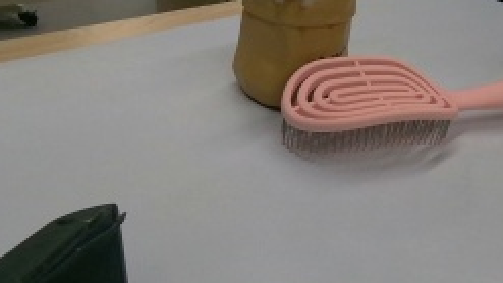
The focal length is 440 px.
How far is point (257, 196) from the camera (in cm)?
24.4
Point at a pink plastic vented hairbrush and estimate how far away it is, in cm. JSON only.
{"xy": [361, 102], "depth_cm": 27.3}
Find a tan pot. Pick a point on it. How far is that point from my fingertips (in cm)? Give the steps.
Where the fingertips would meet: pixel (331, 220), depth ≈ 11.4 cm
Tan pot: pixel (292, 33), depth ≈ 28.4 cm
Ahead = object depth - fingertip depth = 28.4 - 11.4 = 17.0 cm
Right of the fingertips ≈ -1.1 cm
Down from the fingertips ≈ -10.9 cm
Straight-line distance = √(ahead² + right² + down²) = √(17.0² + (-1.1)² + (-10.9)²) = 20.2 cm
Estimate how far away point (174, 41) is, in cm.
39.8
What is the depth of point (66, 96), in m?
0.306
